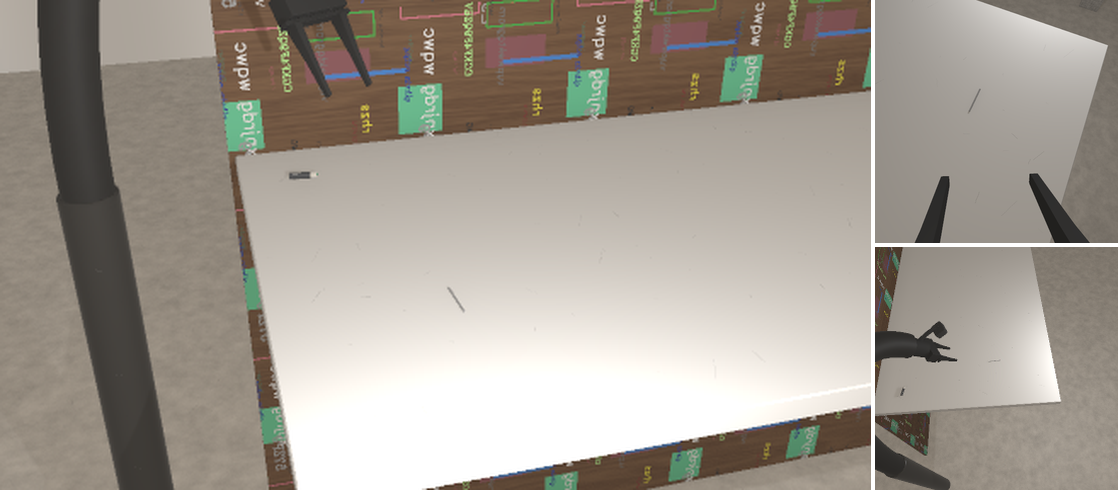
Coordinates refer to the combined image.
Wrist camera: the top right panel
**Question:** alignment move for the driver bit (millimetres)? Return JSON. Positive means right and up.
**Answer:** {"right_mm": -7, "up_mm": 3}

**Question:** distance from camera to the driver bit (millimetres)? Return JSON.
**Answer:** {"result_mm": 407}

